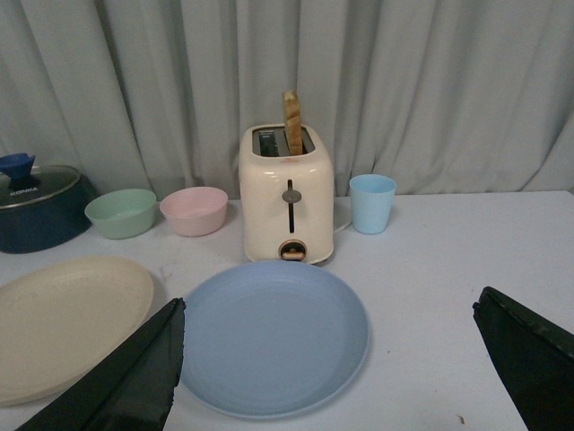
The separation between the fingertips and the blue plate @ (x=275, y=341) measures 13.2 in.
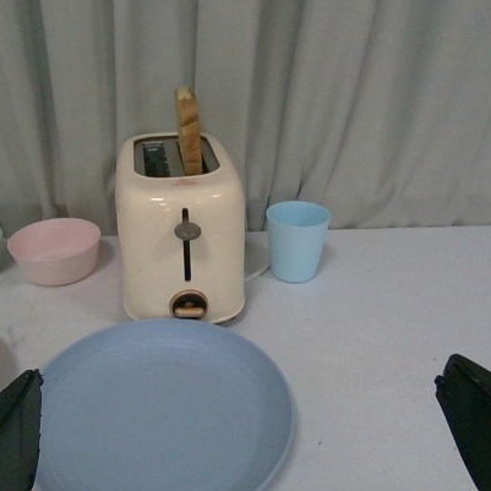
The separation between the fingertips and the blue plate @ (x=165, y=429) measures 13.2 in.
